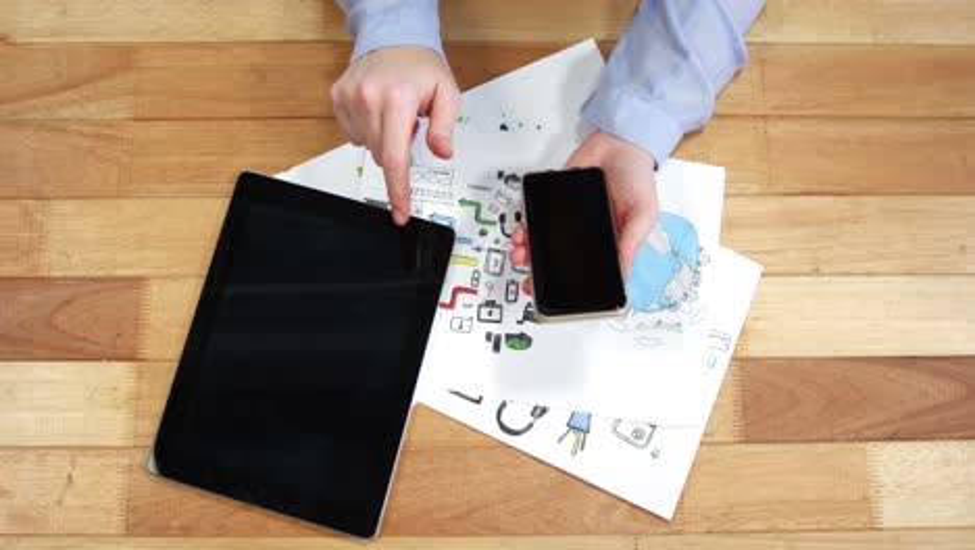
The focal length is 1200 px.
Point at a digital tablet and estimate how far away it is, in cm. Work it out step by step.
Position in the image: (305, 357)
Endpoints: (263, 503), (346, 203)
Size in the image = √((346 - 263)² + (503 - 203)²) = 311 px
True size ≈ 25.0 cm
Distance from the camera = focal length · true size / size in the image = 1200 · 25.0 / 311 = 96.5 cm
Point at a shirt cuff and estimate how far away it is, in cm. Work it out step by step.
Position in the image: (634, 119)
Endpoints: (590, 98), (678, 142)
Size in the image = √((678 - 590)² + (142 - 98)²) = 98 px
True size ≈ 8.0 cm
Distance from the camera = focal length · true size / size in the image = 1200 · 8.0 / 98 = 98.0 cm
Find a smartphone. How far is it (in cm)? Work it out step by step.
Position in the image: (573, 244)
Endpoints: (559, 171), (584, 317)
Size in the image = √((584 - 559)² + (317 - 171)²) = 148 px
True size ≈ 10.9 cm
Distance from the camera = focal length · true size / size in the image = 1200 · 10.9 / 148 = 88.4 cm
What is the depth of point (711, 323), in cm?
100.1
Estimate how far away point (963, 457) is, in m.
0.99
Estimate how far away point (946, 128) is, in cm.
104.7
